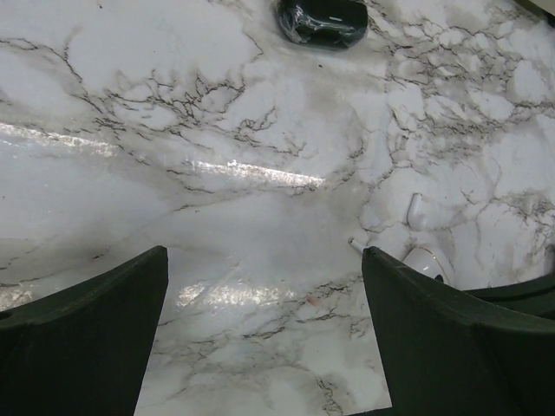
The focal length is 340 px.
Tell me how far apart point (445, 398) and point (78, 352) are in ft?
0.29

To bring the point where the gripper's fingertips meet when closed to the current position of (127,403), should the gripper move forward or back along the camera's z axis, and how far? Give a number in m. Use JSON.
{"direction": "back", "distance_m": 0.041}

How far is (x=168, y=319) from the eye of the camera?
19.7 centimetres

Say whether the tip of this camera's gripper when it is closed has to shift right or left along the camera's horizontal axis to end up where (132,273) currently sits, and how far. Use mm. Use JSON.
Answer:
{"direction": "left", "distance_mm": 43}

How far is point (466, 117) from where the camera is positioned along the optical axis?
0.32 meters

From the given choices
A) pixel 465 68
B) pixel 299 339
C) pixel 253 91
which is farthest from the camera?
pixel 465 68

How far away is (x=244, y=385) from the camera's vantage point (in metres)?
0.22

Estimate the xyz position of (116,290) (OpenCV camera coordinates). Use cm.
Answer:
(-4.9, 2.4, 10.1)

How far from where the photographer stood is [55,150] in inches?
6.59

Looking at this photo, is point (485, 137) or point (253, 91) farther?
point (485, 137)

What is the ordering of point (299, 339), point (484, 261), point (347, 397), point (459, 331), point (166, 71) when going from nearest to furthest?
point (459, 331)
point (166, 71)
point (299, 339)
point (347, 397)
point (484, 261)

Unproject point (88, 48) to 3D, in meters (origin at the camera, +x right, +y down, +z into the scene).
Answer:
(-0.098, -0.084, 0.172)

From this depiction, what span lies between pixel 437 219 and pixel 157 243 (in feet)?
0.79

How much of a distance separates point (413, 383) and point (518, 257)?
360 mm

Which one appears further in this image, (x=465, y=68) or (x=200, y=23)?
(x=465, y=68)

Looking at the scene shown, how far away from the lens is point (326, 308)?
0.25 m

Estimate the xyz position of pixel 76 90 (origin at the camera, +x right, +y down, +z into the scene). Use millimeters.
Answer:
(-103, -62, 170)

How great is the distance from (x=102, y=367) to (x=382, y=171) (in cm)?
23.4

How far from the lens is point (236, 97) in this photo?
21.1 centimetres

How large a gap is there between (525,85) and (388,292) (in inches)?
14.97

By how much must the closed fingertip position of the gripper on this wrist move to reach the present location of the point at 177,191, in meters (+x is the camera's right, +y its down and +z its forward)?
(-0.053, -0.030, 0.047)

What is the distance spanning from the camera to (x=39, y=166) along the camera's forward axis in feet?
0.54

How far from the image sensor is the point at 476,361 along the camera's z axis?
6.5 cm

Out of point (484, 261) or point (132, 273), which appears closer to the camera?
point (132, 273)

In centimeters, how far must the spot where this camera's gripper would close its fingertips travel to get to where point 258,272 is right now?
7.8

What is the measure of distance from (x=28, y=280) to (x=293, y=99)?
0.604 feet

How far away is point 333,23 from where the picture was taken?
214mm
